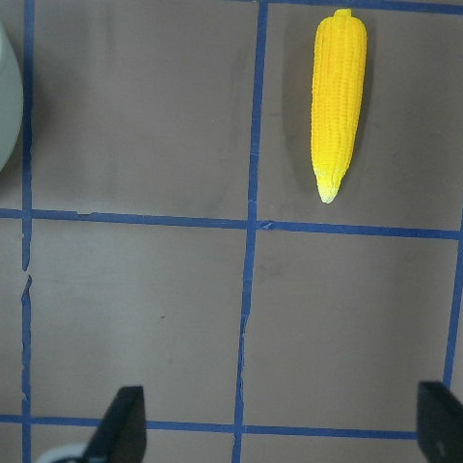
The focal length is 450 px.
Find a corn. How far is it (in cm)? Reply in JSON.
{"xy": [340, 45], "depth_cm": 42.9}
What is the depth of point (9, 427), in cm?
51.5
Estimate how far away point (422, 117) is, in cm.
48.1
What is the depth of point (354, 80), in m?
0.435
